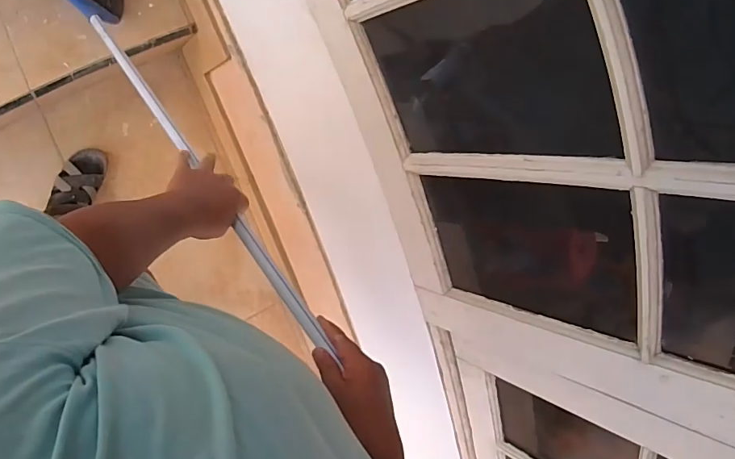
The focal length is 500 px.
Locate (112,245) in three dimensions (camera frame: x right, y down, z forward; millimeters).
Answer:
(-209, 14, 373)

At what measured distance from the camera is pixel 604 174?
1.372 feet

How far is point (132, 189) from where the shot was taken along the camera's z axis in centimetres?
115.1

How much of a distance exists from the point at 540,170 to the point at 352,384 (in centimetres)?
28.9

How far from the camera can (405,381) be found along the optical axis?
41.18 inches

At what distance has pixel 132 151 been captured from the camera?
3.807 feet

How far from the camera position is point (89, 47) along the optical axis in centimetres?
89.1

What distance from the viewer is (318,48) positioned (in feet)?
2.174

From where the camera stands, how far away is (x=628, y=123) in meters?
0.373

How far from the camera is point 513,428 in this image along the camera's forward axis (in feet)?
7.517

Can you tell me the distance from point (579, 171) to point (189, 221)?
0.398m

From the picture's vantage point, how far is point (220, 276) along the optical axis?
1.385m

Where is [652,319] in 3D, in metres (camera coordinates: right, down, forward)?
(0.299, 0.090, 0.444)

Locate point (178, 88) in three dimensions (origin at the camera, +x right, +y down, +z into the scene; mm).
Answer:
(-478, -369, 1187)
